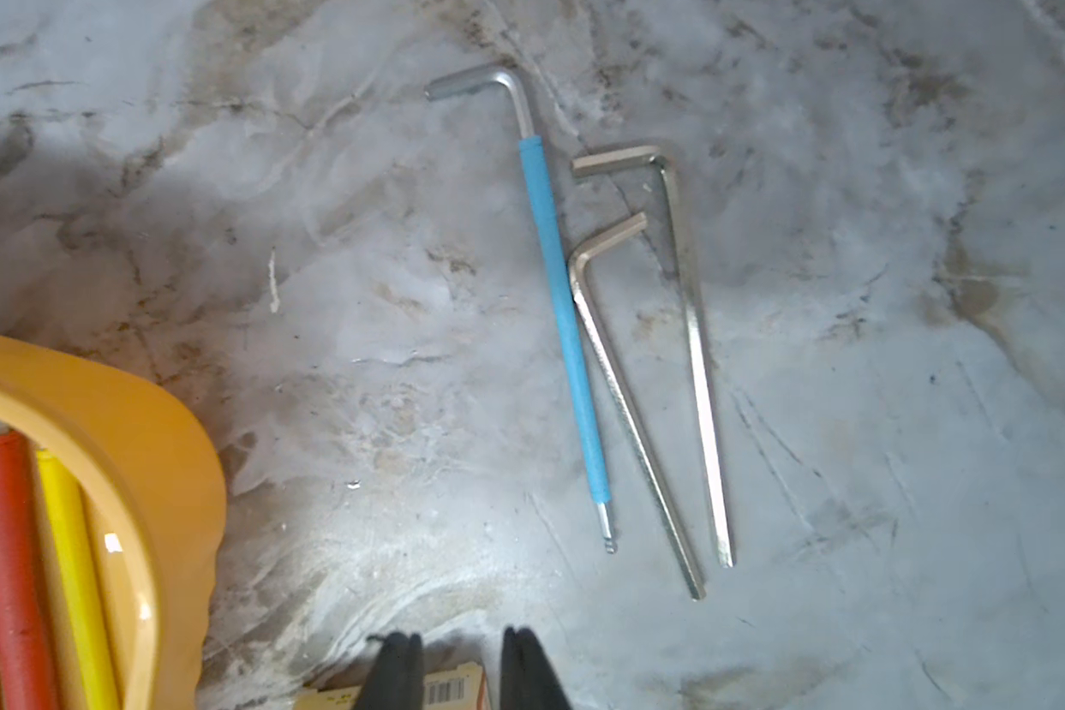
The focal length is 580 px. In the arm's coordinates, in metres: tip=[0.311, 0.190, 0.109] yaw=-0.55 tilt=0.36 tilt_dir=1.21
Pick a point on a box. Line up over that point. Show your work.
Box: pixel (176, 515)
Where the gripper would land: (487, 465)
Gap right in the picture ≈ -0.077 m
Gap up in the picture ≈ 0.001 m
Picture right, in the arm's axes = (cos(yaw), sin(yaw)) = (cos(-0.55), sin(-0.55)) = (0.853, -0.523)
Picture up, in the arm's axes = (-sin(yaw), cos(yaw)) = (0.523, 0.853)
Move = gap right × picture right + gap up × picture up = -0.077 × (0.853, -0.523) + 0.001 × (0.523, 0.853) = (-0.065, 0.041) m
New position = tip + move = (0.311, 0.190) + (-0.065, 0.041) = (0.246, 0.231) m
Distance to move = √((-0.065)² + 0.041²) = 0.077 m
Lined up already (within 0.02 m)? 0.077 ≥ 0.02, so no
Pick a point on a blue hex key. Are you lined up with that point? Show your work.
Blue hex key: pixel (565, 302)
Where the gripper would land: (487, 465)
Gap right in the picture ≈ 0.024 m
Gap up in the picture ≈ 0.050 m
Picture right, in the arm's axes = (cos(yaw), sin(yaw)) = (cos(-0.55), sin(-0.55)) = (0.853, -0.523)
Picture up, in the arm's axes = (-sin(yaw), cos(yaw)) = (0.523, 0.853)
Move = gap right × picture right + gap up × picture up = 0.024 × (0.853, -0.523) + 0.050 × (0.523, 0.853) = (0.047, 0.030) m
New position = tip + move = (0.311, 0.190) + (0.047, 0.030) = (0.358, 0.220) m
Distance to move = √(0.047² + 0.030²) = 0.056 m
Lined up (within 0.02 m)? 0.056 ≥ 0.02, so no
